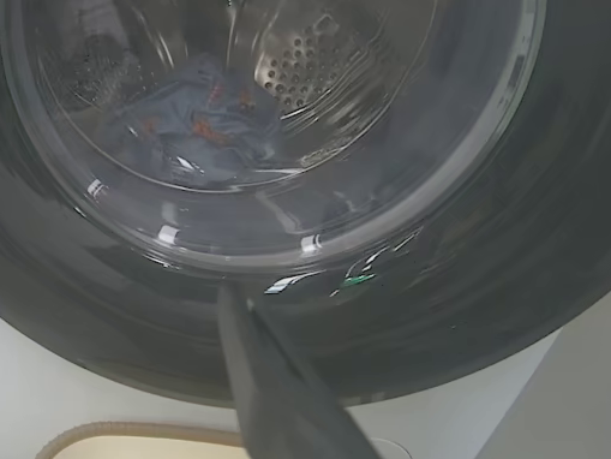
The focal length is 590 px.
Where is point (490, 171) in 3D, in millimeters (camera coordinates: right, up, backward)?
(110, 36, -414)

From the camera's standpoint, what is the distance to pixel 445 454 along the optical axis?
0.58m

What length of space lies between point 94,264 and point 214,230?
0.301ft

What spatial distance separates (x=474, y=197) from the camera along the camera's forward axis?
420 mm

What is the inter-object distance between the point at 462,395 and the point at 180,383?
239 millimetres

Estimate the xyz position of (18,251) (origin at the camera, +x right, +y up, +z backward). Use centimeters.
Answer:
(-19.4, -1.6, -37.4)

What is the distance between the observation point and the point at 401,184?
1.429ft

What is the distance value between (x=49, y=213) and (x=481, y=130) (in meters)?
0.28

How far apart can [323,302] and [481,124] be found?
15.2 cm

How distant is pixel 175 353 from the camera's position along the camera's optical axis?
1.398 feet

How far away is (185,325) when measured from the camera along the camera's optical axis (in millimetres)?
418

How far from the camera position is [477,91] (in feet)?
1.34

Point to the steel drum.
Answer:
(313, 59)

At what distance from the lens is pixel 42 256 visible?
1.249 ft

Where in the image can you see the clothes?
(199,126)

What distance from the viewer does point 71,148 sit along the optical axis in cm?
38.0
